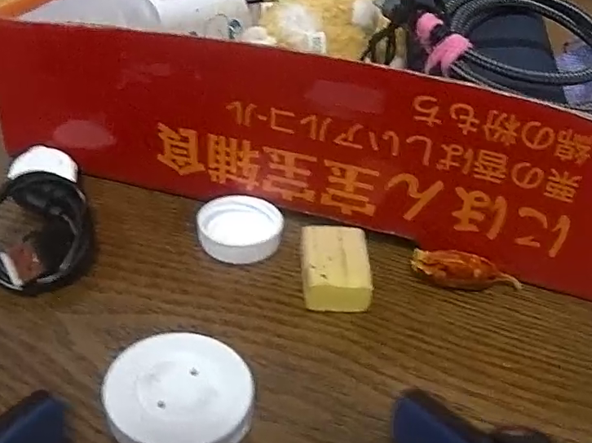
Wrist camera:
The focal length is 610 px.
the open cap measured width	1.2 inches
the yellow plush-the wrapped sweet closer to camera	the wrapped sweet
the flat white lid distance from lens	6.2 inches
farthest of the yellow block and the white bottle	the white bottle
